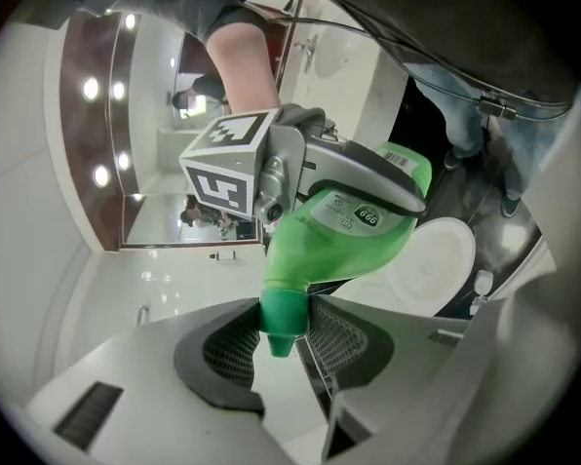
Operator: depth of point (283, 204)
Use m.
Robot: The depth is 0.142 m.
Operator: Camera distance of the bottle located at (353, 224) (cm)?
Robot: I'd estimate 11.2 cm.
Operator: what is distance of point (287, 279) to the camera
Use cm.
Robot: It's 10.6 cm away.
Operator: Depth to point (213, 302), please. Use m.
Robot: It's roughly 0.698 m from the lens.
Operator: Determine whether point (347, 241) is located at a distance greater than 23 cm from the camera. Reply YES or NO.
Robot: NO
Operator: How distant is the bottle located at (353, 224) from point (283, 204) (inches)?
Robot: It comes to 2.7 in.
